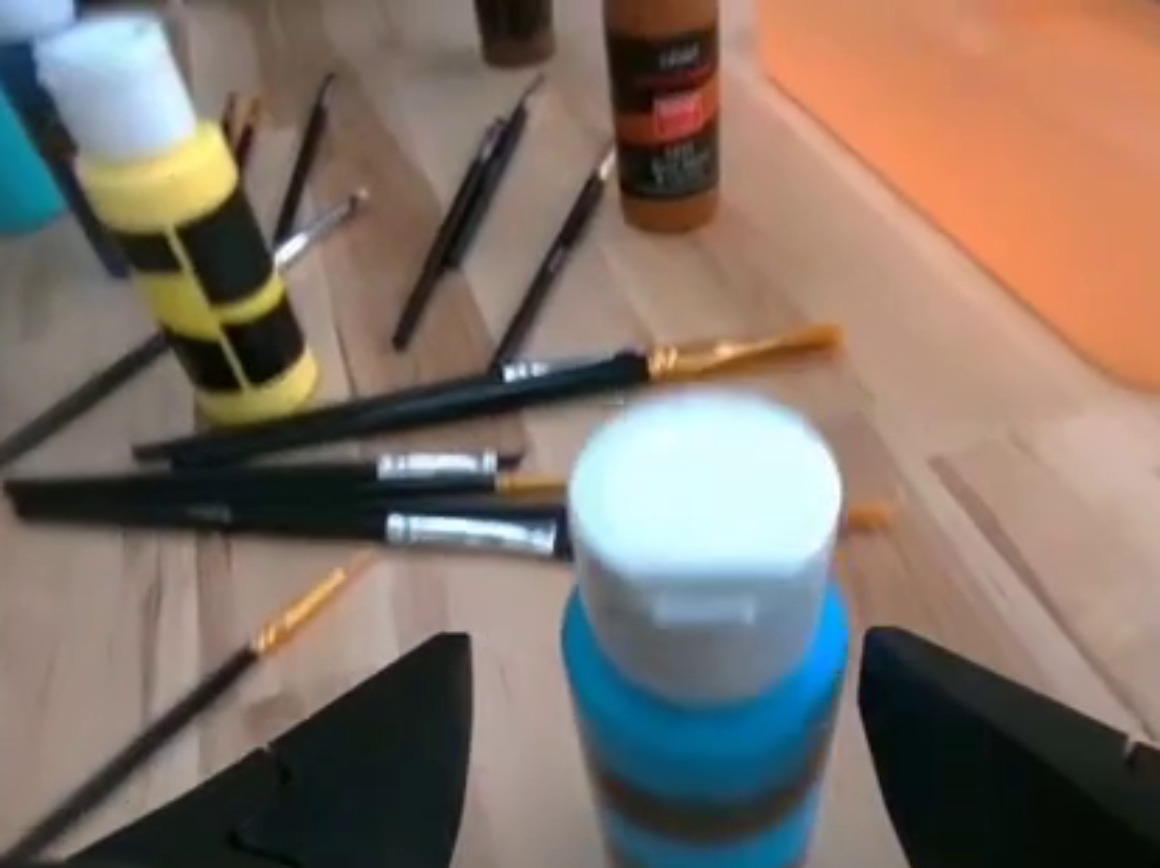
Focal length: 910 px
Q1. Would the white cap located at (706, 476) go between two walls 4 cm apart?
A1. Yep.

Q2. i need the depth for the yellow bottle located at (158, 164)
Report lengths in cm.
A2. Around 20.2 cm.

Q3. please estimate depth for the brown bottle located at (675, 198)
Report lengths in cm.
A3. Around 29.1 cm.

